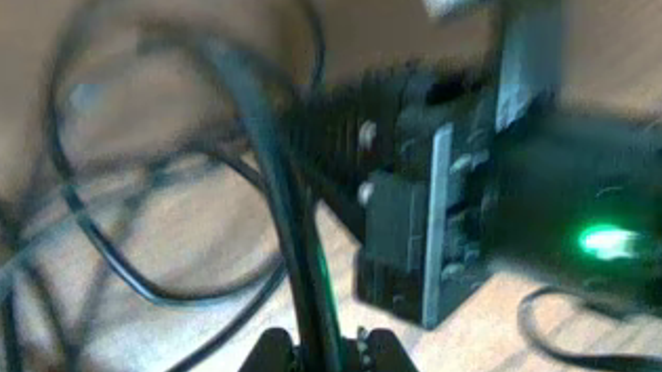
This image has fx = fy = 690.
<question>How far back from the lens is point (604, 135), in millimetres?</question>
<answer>180 mm</answer>
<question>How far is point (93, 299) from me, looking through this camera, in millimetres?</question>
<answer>266 mm</answer>
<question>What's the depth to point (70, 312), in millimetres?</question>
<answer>262 mm</answer>
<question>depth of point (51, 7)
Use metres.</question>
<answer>0.268 m</answer>
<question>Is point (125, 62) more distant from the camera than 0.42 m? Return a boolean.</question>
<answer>false</answer>
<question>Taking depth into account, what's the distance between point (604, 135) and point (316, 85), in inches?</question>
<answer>6.2 in</answer>
